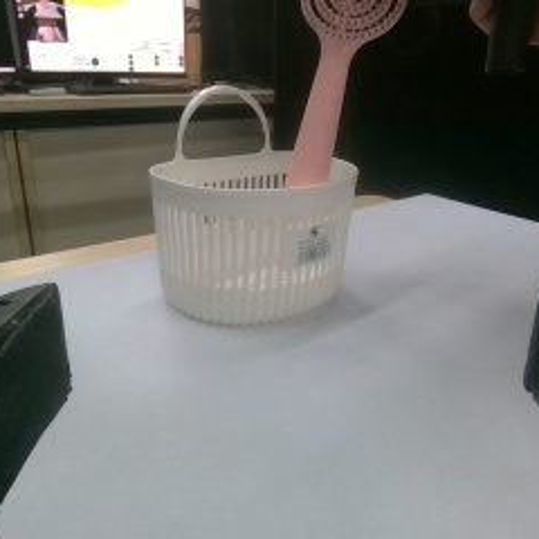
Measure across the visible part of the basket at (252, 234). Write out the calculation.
True size: about 13.8 cm
Edges: (154, 194), (347, 224)
Size in the image = sqrt((347 - 154)^2 + (224 - 194)^2) = 195 px
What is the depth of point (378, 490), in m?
0.216
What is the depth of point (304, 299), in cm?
35.0
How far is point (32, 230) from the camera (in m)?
1.486
